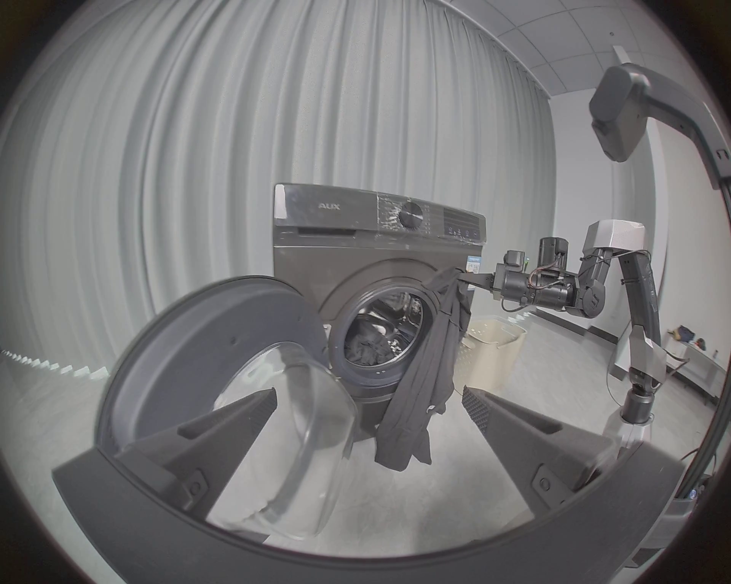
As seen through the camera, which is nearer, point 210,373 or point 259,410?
point 259,410

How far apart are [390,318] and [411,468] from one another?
617 mm

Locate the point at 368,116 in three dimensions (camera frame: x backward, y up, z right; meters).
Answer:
(-0.758, 0.851, 0.016)

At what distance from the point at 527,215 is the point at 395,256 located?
1.747 meters

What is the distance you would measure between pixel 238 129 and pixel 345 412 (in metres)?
1.081

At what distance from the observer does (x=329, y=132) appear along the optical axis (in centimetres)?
75.0

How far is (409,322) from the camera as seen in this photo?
0.873 metres

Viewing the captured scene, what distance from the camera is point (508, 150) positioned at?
3.614 ft

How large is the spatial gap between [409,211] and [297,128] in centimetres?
72.7

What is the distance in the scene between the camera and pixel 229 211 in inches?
28.28

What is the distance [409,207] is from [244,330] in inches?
16.08

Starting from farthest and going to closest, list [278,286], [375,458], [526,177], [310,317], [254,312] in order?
[526,177] > [375,458] > [310,317] > [278,286] > [254,312]

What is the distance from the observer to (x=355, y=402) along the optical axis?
1.853 feet

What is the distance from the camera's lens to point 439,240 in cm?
49.3

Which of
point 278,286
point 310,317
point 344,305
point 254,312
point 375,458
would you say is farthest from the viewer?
point 375,458

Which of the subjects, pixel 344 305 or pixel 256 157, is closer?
pixel 344 305

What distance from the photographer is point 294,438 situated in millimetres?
314

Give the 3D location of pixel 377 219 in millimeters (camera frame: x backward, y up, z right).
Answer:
(-415, 159, 26)

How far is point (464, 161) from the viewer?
103.9 cm

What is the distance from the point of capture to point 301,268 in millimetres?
398

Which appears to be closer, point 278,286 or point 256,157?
point 278,286

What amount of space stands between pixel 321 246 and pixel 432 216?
0.286 meters

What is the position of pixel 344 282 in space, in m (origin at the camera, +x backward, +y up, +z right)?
(-0.449, 0.022, -0.046)
